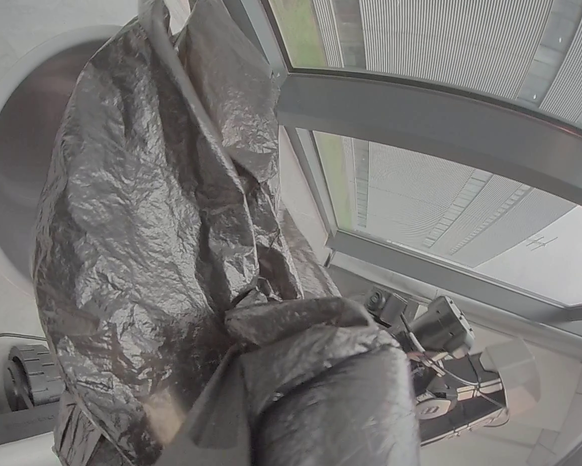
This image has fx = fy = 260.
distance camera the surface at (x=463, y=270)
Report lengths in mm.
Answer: 1625
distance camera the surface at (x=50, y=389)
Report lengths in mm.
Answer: 244
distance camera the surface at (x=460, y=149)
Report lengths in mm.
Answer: 489
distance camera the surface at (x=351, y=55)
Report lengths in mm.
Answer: 554
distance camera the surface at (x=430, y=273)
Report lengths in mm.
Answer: 1706
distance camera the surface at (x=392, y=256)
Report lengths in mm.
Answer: 1815
